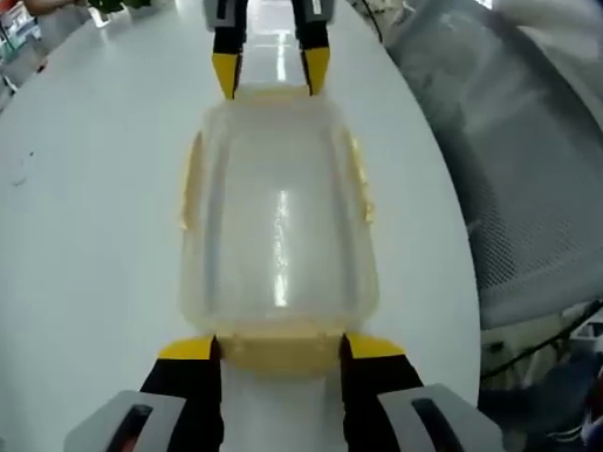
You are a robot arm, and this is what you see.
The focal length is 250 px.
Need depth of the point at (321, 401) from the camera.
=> 5.7 in
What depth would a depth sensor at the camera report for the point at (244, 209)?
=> 7.5 in
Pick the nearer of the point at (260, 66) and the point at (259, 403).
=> the point at (259, 403)
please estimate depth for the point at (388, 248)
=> 7.5 in
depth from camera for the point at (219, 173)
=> 8.0 in
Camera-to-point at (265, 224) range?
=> 7.2 in
